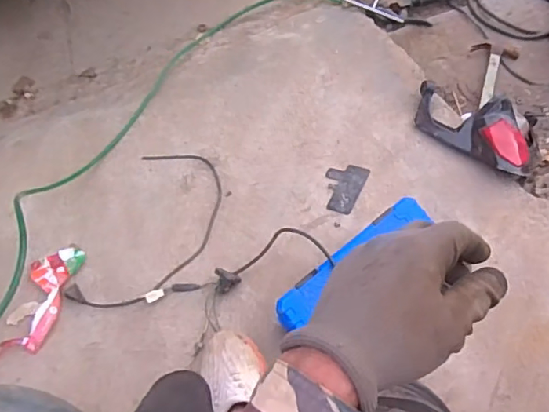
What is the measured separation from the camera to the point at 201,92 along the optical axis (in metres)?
1.28

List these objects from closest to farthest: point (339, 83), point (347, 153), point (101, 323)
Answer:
1. point (101, 323)
2. point (347, 153)
3. point (339, 83)

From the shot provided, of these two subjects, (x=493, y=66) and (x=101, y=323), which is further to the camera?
(x=493, y=66)

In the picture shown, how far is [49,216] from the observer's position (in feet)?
3.68

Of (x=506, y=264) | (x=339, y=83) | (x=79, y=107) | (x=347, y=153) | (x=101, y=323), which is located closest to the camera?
(x=506, y=264)

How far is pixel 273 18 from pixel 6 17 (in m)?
0.70

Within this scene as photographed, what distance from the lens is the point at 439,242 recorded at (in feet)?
1.05

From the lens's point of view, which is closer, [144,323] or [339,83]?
[144,323]

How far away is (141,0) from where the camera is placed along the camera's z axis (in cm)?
152.0

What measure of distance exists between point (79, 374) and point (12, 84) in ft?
2.69

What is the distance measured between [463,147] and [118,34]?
3.198 feet

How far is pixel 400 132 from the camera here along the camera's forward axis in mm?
1105

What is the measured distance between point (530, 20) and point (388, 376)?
53.89 inches

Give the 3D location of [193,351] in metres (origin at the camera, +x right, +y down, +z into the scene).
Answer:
(-0.129, 0.239, 0.914)

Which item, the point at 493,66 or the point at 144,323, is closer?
the point at 144,323

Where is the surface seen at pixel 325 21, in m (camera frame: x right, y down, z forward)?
(0.137, -0.489, 1.381)

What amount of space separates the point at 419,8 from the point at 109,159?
89.3cm

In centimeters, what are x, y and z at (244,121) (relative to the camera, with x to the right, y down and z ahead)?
(-6.3, -19.2, 120.7)

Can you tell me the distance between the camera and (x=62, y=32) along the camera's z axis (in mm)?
1476

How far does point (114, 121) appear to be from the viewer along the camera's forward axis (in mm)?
1269

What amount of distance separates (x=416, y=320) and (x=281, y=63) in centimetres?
108.0

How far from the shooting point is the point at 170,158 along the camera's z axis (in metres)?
1.18

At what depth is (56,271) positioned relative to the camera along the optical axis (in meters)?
1.03
